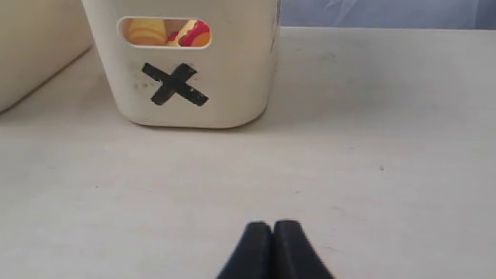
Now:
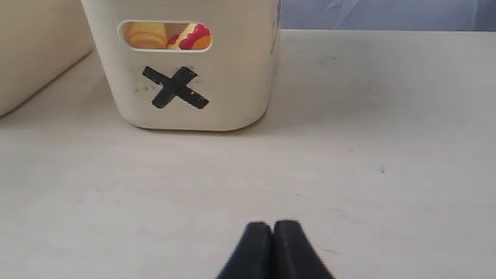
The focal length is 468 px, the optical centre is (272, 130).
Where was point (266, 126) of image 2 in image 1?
[265, 123]
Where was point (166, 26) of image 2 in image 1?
[165, 22]
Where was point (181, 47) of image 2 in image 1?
[180, 43]
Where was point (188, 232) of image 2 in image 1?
[186, 230]
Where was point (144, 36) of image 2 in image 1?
[143, 33]
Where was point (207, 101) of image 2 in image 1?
[206, 98]
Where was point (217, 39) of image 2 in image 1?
[216, 36]
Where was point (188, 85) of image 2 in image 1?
[187, 82]
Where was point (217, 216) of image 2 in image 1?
[216, 214]
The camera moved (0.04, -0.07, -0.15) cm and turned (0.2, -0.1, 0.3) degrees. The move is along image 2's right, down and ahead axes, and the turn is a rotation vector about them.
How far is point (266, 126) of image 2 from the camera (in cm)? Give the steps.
Same point in image 1: (265, 123)
Lens distortion: small
With the camera's turn undone = (265, 123) rotated by (-0.2, 0.1, -0.3) degrees = (266, 125)
Disparity in y = 125 - 126 = -1 px, too small to triangulate
Estimated depth ~ 47.3 cm
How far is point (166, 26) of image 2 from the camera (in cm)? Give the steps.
Same point in image 1: (165, 22)
Lens distortion: small
With the camera's turn undone = (165, 22) rotated by (-0.2, 0.1, -0.3) degrees = (165, 24)
Disparity in y = 24 - 26 = -2 px, too small to triangulate
Estimated depth ~ 54.9 cm
